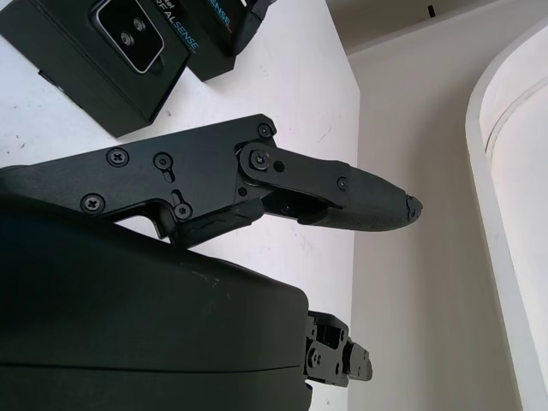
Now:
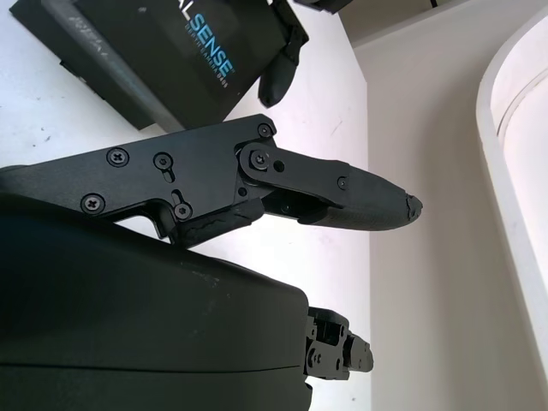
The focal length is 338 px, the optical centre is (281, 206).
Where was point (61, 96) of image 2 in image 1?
[38, 104]
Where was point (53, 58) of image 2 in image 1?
[31, 68]
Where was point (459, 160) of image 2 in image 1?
[447, 171]
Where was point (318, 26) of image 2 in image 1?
[311, 34]
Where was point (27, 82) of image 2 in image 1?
[4, 91]
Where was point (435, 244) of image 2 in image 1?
[419, 253]
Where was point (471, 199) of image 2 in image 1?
[456, 210]
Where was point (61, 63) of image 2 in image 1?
[39, 73]
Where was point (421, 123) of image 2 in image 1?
[412, 133]
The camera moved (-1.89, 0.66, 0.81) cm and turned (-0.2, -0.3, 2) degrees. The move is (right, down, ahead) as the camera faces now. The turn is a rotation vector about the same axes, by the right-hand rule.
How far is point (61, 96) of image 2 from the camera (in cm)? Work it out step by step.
Match in image 1: (38, 104)
Lens distortion: small
With the camera's turn undone = (38, 104) rotated by (0.2, 0.3, -2) degrees = (37, 112)
Parallax in x = 37 - 61 = -24 px
Pixels from centre = 37 - 281 = -244 px
Depth = (focal length · move right - pixels from centre · move ahead) / parallax = (338 · (-1.89) - (-244) · 0.81) / (-24) = (-638.82 - (-197.64)) / (-24) = -441.18 / (-24) = 18.4 cm
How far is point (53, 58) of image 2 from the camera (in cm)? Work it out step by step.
Match in image 1: (31, 68)
Lens distortion: small
With the camera's turn undone = (31, 68) rotated by (0.2, 0.3, -2) degrees = (29, 76)
Parallax in x = 29 - 53 = -24 px
Pixels from centre = 29 - 281 = -252 px
Depth = (focal length · move right - pixels from centre · move ahead) / parallax = (338 · (-1.89) - (-252) · 0.81) / (-24) = (-638.82 - (-204.12)) / (-24) = -434.7 / (-24) = 18.1 cm
